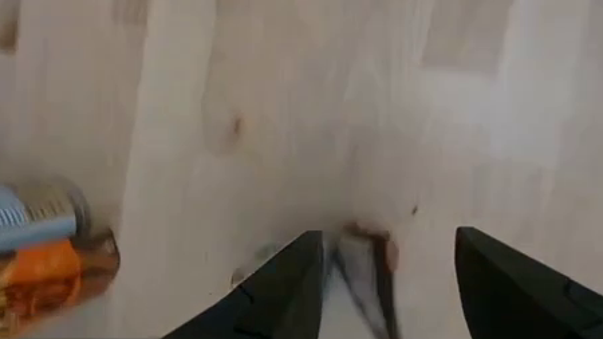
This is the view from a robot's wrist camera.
Out of the spot at pixel (572,188) and the spot at pixel (523,336), closest to the camera is the spot at pixel (523,336).
The image puts the spot at pixel (399,269) at a depth of 11.1 inches.
Taking depth into account, the spot at pixel (523,336) and the spot at pixel (399,269) are 8.6 inches apart.
The distance between the lens and the spot at pixel (209,64) is 11.7 inches.
The spot at pixel (18,55) sits deeper in the scene than the spot at pixel (567,0), by 2.6 inches.
